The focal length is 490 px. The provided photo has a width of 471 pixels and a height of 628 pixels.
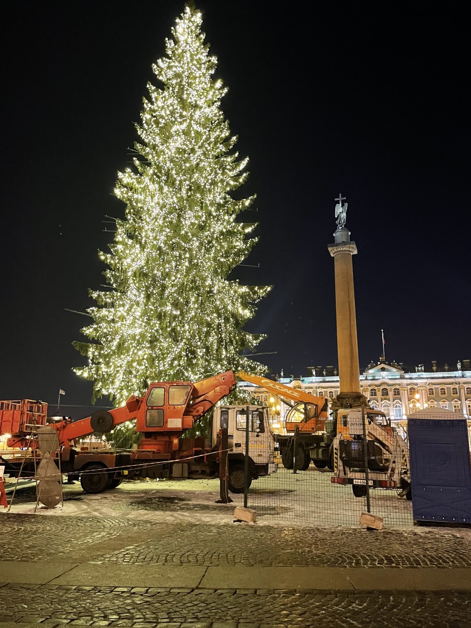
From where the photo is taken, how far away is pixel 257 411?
17.6 meters

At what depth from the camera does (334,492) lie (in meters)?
16.8

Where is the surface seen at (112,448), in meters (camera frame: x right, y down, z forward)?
(-5.42, 5.95, 21.68)

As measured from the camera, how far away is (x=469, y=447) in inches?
428

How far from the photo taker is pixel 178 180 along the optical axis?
963 inches

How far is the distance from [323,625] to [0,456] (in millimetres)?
14302

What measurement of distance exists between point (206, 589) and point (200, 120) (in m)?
23.6

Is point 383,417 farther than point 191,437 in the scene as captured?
No

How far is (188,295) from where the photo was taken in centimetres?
2315

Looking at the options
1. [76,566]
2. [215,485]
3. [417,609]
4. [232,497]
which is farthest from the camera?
[215,485]

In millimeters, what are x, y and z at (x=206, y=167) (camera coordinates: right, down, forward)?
(-1488, -7418, 24784)

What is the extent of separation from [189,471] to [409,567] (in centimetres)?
998

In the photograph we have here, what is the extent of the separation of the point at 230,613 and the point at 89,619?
56.5 inches

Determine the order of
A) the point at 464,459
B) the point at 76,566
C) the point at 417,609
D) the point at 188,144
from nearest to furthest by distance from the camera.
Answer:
the point at 417,609 → the point at 76,566 → the point at 464,459 → the point at 188,144

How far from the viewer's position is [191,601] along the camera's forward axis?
5.52 metres

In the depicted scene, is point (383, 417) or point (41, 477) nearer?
point (41, 477)

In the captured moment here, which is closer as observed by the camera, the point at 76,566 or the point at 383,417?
the point at 76,566

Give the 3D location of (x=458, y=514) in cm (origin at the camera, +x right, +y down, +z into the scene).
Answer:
(476, 428, 1037)

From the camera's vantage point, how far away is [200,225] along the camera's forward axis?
975 inches

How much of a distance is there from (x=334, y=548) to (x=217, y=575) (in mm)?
2561

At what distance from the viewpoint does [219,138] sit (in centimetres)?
2639

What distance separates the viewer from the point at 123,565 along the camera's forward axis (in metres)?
7.05

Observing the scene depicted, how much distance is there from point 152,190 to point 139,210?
4.56 ft
